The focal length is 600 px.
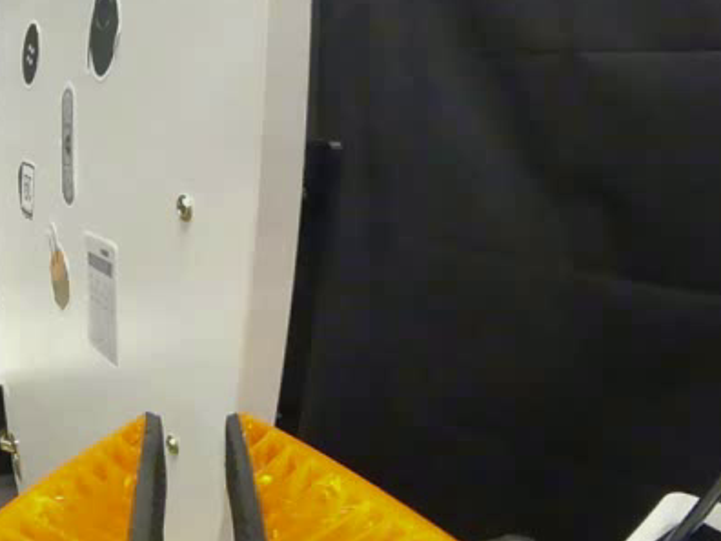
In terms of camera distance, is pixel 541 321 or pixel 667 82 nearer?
pixel 667 82

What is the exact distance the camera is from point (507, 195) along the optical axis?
3.179ft

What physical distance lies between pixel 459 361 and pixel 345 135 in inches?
21.02

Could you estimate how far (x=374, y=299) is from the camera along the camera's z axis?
3.769 ft

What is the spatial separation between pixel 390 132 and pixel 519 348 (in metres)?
0.501

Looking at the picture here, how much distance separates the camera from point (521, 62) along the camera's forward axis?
35.67 inches

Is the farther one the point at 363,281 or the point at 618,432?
the point at 363,281

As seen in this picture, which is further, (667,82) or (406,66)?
(406,66)

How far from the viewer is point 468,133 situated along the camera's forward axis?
99.2 cm

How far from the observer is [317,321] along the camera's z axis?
1.223m

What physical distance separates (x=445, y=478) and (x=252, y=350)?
1063 mm

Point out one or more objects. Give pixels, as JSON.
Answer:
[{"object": "door", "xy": [166, 40]}]

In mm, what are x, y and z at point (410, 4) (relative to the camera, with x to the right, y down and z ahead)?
(120, -550, 1011)

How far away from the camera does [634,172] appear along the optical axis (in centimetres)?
83.4

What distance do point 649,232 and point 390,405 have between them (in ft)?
1.984

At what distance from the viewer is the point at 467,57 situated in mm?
968

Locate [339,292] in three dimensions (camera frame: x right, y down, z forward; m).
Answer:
(-0.040, 0.050, 1.185)

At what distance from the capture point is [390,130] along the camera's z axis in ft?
3.550
